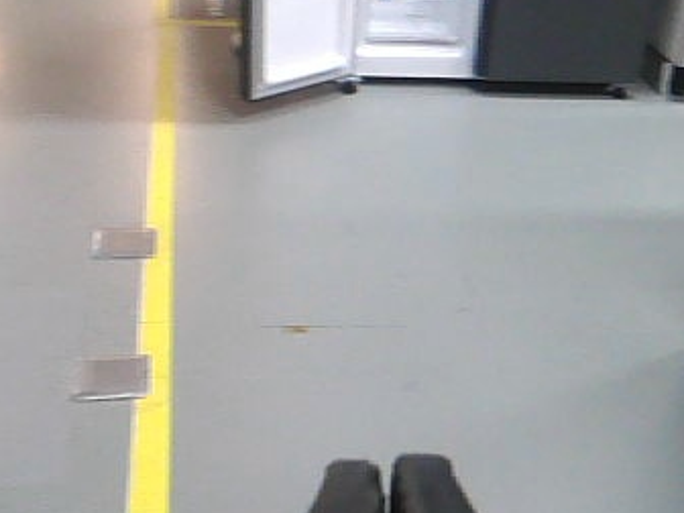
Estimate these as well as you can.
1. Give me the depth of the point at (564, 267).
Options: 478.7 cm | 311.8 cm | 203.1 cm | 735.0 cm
203.1 cm
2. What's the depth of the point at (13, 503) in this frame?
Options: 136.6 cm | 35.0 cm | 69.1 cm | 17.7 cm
136.6 cm
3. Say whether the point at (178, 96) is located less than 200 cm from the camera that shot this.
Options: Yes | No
No
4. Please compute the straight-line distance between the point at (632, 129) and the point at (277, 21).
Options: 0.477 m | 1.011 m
1.011 m
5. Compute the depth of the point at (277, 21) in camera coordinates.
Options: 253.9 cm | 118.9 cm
253.9 cm
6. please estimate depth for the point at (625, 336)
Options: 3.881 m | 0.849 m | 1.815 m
1.815 m
